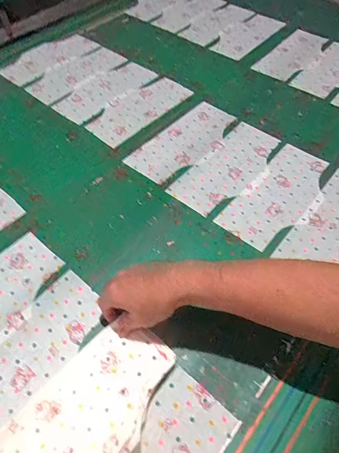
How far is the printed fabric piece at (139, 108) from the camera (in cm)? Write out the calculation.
Opposite edges: (96, 137), (176, 82)
Physical size ≈ 23.9 cm
Size in the image = sqrt((176 - 96)^2 + (137 - 82)^2) = 97 px
Focal length ≈ 340 px
Distance from the camera = focal length * physical size / size in the image = 340 * 23.9 / 97 = 83.8 cm
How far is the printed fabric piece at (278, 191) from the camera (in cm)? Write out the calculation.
Opposite edges: (317, 157), (240, 238)
Physical size ≈ 22.3 cm
Size in the image = sqrt((317 - 240)^2 + (238 - 157)^2) = 112 px
Distance from the camera = focal length * physical size / size in the image = 340 * 22.3 / 112 = 67.7 cm
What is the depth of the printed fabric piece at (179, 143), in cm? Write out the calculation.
Opposite edges: (141, 174), (225, 112)
Physical size ≈ 23.6 cm
Size in the image = sqrt((225 - 141)^2 + (174 - 112)^2) = 104 px
Distance from the camera = focal length * physical size / size in the image = 340 * 23.6 / 104 = 77.2 cm
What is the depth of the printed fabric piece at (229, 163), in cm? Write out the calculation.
Opposite edges: (187, 205), (267, 133)
Physical size ≈ 22.7 cm
Size in the image = sqrt((267 - 187)^2 + (205 - 133)^2) = 108 px
Distance from the camera = focal length * physical size / size in the image = 340 * 22.7 / 108 = 71.5 cm
